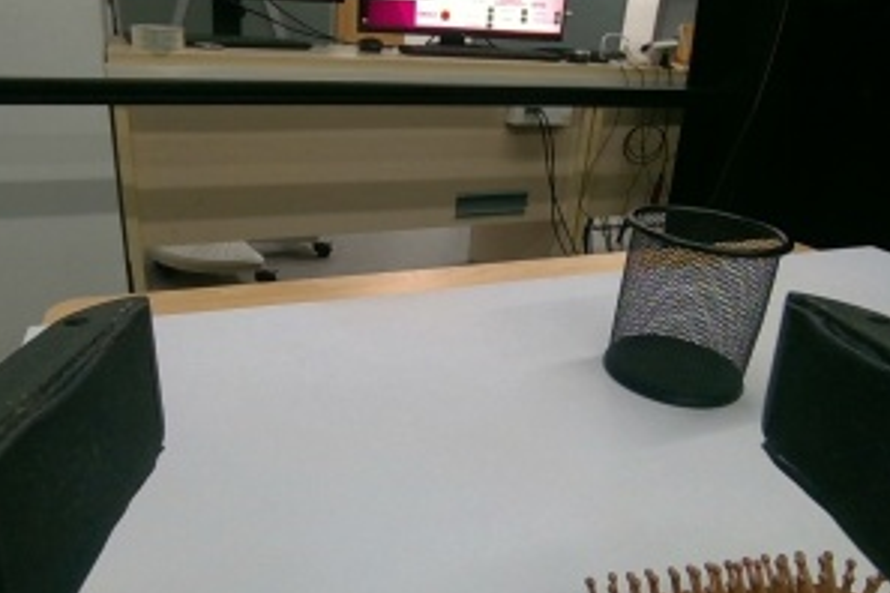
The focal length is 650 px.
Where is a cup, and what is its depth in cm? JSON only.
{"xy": [705, 253], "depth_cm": 34.3}
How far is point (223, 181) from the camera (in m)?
1.477
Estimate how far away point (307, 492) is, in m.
0.295
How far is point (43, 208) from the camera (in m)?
1.335
